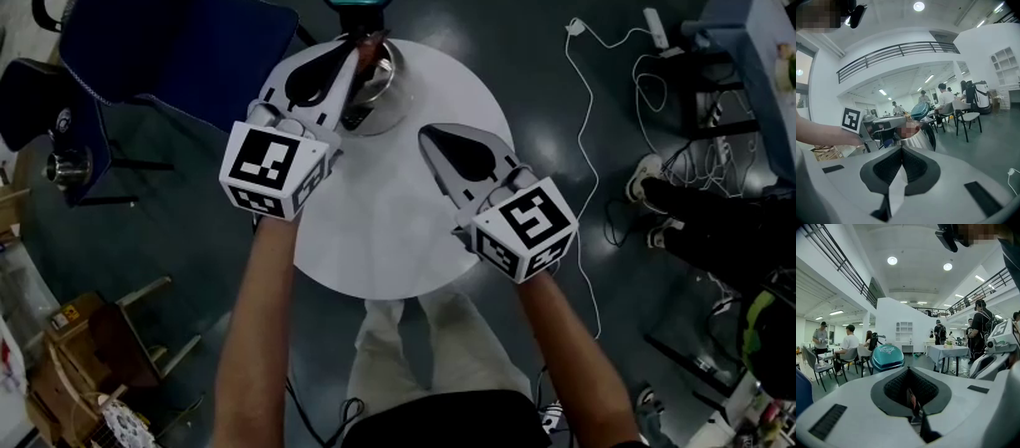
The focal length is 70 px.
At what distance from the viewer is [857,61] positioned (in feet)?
6.941

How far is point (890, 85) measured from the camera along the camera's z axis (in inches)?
154.85

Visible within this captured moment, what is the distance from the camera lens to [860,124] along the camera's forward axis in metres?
0.137

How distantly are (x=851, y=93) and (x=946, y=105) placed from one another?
4.522 meters

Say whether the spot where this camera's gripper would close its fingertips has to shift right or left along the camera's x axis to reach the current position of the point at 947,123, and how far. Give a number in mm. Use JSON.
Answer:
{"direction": "right", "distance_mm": 1537}

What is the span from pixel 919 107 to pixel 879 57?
331.9 cm

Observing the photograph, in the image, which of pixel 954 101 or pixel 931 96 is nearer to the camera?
pixel 954 101

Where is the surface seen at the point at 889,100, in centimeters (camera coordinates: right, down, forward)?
(-166.8, -103.8, 590.5)

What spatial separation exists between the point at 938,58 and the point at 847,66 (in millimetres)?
4281

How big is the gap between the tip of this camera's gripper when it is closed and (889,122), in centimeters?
7.5

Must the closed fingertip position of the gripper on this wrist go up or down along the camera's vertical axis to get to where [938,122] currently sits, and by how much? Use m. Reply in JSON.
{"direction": "down", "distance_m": 0.299}

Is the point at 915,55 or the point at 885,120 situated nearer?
the point at 885,120

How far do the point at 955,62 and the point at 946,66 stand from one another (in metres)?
1.158

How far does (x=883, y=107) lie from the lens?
5.886 metres

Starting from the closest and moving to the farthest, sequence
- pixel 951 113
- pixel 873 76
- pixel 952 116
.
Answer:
pixel 951 113 < pixel 873 76 < pixel 952 116

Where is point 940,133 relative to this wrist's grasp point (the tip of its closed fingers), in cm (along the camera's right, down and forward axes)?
(100.8, 58.3, 176.1)

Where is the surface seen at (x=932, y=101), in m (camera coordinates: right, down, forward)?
(2.424, -1.000, 6.295)

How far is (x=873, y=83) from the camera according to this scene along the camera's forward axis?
116.56 inches

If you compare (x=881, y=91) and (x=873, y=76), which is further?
(x=881, y=91)

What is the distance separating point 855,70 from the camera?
2147 millimetres

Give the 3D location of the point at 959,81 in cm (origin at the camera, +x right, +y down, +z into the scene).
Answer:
(246.8, -142.2, 263.2)

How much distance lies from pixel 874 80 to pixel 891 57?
4.237ft

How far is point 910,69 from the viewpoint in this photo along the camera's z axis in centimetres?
292.7

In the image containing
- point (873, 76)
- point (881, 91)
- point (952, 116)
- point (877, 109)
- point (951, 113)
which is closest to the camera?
point (951, 113)

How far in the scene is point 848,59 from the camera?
213.0 centimetres

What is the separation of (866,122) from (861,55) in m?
4.103

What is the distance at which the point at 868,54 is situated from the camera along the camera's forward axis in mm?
2120
